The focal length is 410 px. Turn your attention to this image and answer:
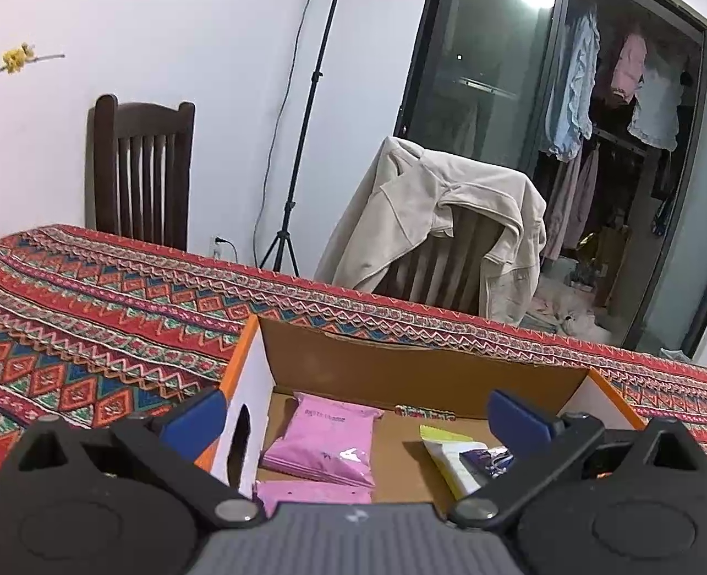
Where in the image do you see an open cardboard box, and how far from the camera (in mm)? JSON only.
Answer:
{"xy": [417, 369], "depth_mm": 341}

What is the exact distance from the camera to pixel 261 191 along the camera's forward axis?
5.498 feet

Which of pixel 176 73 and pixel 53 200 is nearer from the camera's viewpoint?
pixel 53 200

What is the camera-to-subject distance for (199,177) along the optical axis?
1.162 m

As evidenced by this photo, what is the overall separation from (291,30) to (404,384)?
5.171 feet

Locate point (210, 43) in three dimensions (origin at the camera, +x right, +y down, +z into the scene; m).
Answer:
(-0.401, -0.680, 0.956)

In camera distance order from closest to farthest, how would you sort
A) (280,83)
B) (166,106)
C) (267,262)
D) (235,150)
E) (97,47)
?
(97,47)
(166,106)
(235,150)
(280,83)
(267,262)

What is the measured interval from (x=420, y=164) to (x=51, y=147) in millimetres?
866

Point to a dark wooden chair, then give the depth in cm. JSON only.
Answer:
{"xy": [142, 171], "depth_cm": 81.2}

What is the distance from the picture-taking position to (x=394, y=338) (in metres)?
0.485

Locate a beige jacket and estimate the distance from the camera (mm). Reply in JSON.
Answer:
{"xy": [444, 220], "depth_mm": 1085}

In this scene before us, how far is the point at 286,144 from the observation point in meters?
1.622

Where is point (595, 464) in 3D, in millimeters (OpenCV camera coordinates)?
(58, 42, 80)

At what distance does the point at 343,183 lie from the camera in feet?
5.748

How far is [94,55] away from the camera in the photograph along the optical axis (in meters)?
0.551

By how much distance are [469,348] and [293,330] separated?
0.263m

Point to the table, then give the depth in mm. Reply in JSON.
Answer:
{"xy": [59, 319], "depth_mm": 346}

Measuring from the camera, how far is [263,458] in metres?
0.253

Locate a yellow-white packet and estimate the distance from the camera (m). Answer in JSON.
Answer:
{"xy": [453, 454], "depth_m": 0.281}

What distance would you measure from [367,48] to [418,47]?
258 millimetres

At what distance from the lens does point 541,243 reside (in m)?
1.094
